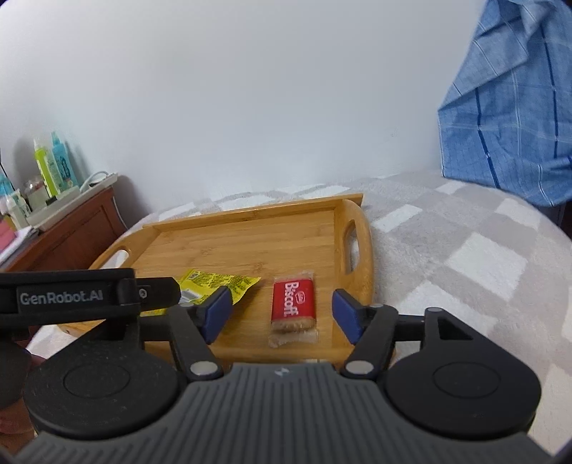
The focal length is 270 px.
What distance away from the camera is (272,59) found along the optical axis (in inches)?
18.68

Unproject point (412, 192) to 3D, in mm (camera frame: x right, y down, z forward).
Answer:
(216, -60, 407)

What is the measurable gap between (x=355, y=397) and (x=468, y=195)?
43.8cm

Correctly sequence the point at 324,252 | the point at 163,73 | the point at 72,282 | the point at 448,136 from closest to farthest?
1. the point at 72,282
2. the point at 324,252
3. the point at 448,136
4. the point at 163,73

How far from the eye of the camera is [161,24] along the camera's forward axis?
0.437 m

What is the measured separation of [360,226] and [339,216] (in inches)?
3.02

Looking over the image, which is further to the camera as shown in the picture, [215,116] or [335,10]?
[215,116]

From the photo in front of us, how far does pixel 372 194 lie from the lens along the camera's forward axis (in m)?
0.433

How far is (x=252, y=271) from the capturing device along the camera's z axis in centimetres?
28.7

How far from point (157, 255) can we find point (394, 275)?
0.326 meters

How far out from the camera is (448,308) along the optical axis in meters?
0.189

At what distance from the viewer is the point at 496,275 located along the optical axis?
0.201m

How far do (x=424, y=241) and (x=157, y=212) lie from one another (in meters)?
0.635

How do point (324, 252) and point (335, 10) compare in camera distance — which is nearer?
point (324, 252)

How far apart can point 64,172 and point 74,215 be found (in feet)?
0.824

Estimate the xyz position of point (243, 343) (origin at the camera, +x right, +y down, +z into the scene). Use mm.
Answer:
(-32, 93, 199)

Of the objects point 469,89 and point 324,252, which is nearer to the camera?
point 324,252

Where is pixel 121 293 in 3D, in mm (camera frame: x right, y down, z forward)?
(-63, 25, 87)

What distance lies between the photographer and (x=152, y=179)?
25.60 inches

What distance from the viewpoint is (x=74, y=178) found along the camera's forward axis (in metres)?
0.608

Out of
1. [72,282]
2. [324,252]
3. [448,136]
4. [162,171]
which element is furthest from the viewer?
[162,171]

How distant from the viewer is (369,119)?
0.515 metres

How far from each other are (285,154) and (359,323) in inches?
20.72
